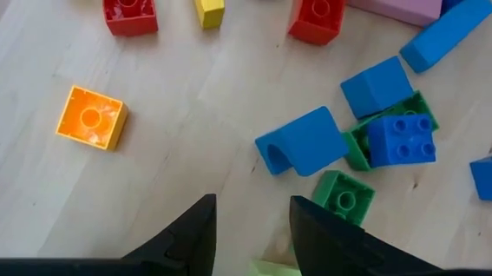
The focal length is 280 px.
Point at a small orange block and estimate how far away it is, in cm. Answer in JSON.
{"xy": [93, 117], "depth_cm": 17.3}
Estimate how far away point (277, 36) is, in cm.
21.3
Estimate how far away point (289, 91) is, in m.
0.213
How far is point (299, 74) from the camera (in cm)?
21.4
